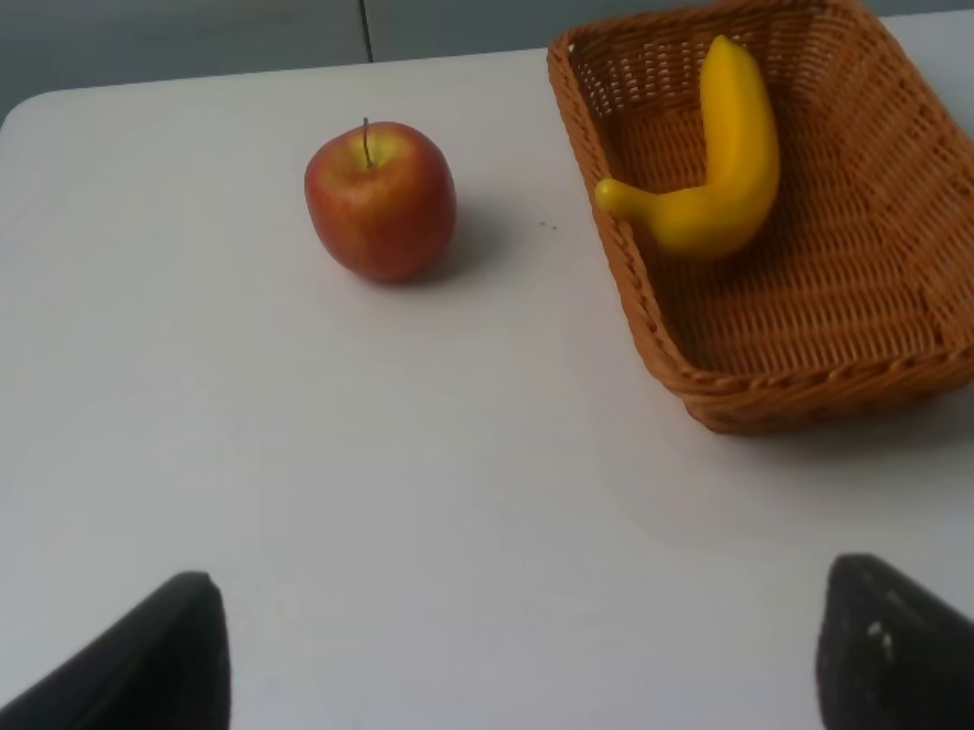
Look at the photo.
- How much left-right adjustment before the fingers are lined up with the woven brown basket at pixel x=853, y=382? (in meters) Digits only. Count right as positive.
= 0.143
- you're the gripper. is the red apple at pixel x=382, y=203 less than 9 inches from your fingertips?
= Nope.
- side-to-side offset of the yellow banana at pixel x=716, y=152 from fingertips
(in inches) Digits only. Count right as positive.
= 4.6
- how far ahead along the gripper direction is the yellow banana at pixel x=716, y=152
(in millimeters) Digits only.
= 402
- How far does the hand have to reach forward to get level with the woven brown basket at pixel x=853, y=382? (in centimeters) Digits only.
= 24.3
